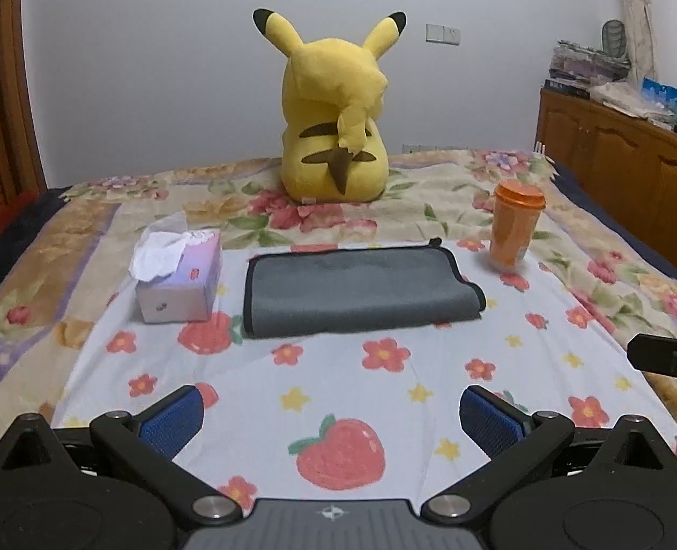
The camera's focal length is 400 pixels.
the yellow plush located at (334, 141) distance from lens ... 30.7 inches
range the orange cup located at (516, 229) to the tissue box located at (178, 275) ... 18.5 inches
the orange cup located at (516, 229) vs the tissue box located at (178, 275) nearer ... The tissue box
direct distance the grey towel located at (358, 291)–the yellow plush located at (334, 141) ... 15.6 inches
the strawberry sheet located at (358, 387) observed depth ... 15.4 inches
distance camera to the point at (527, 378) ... 15.7 inches
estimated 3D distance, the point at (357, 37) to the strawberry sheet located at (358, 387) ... 64.7 inches
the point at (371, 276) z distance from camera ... 21.7 inches
